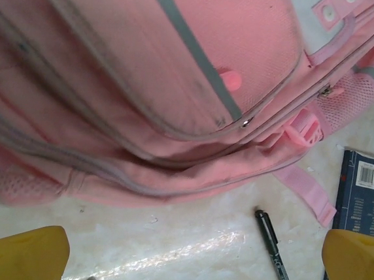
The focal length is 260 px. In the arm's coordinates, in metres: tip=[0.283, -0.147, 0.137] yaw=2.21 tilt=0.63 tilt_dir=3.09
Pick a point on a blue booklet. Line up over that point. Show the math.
Blue booklet: pixel (373, 204)
Spot straight below the gripper: (143, 202)
Gap right in the image ≈ 0.288 m
Gap up in the image ≈ -0.030 m
Image right, in the arm's axes = (cos(yaw), sin(yaw)) = (cos(2.21), sin(2.21)) = (-0.597, 0.803)
Image up, in the arm's axes = (-sin(yaw), cos(yaw)) = (-0.803, -0.597)
Move = gap right × image right + gap up × image up = 0.288 × (-0.597, 0.803) + (-0.030) × (-0.803, -0.597) = (-0.148, 0.249) m
Target = tip + move = (0.283, -0.147) + (-0.148, 0.249) = (0.135, 0.102) m
Distance to move = √((-0.148)² + 0.249²) = 0.290 m
Lined up already (within 0.02 m)? 0.290 ≥ 0.02, so no
